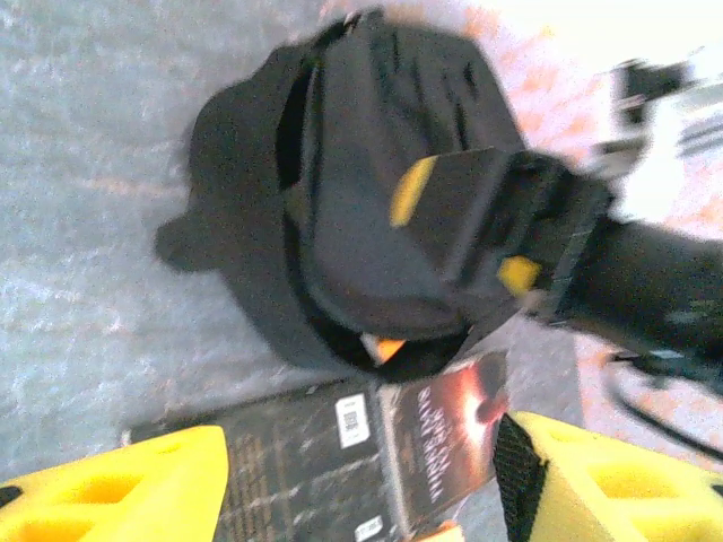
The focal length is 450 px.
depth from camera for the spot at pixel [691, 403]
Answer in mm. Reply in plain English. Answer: The spot at pixel [691, 403] has a depth from the camera of 637 millimeters.
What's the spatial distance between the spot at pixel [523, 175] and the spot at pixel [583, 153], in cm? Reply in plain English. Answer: As the crow flies, the spot at pixel [523, 175] to the spot at pixel [583, 153] is 71.9 centimeters.
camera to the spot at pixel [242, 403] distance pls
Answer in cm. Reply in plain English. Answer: The distance between the lens and the spot at pixel [242, 403] is 34.4 centimeters.
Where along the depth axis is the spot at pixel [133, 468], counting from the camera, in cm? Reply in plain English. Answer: The camera sees the spot at pixel [133, 468] at a depth of 7.1 centimeters.
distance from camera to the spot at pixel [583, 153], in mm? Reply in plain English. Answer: The estimated depth of the spot at pixel [583, 153] from the camera is 788 millimeters.
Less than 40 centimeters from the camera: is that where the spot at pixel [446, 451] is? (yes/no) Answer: no
